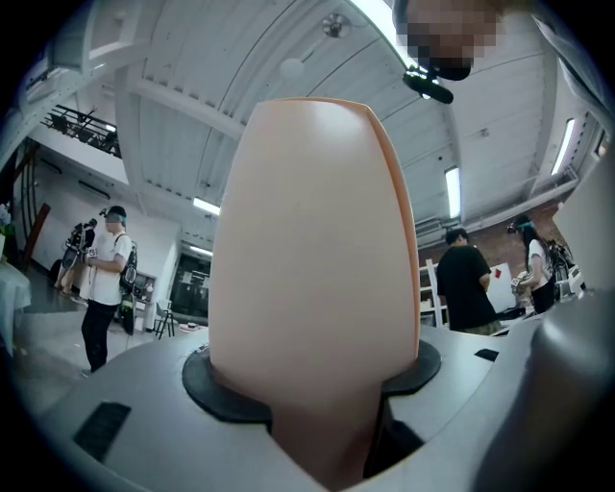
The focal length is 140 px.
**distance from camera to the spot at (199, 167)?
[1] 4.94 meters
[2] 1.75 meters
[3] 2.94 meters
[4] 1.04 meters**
2

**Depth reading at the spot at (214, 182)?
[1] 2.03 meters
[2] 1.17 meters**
1

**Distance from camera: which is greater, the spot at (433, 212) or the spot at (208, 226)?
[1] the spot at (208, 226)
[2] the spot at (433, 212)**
1

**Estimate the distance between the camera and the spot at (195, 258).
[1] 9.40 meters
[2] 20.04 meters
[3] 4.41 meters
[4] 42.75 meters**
3

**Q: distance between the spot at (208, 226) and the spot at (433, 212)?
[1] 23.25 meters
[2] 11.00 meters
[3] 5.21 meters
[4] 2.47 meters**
3

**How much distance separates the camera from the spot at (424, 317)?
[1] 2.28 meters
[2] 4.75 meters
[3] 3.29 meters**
1

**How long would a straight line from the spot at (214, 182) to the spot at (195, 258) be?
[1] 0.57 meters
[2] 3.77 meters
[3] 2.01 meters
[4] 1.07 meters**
2

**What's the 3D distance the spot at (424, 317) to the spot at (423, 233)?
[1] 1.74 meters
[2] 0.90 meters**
1

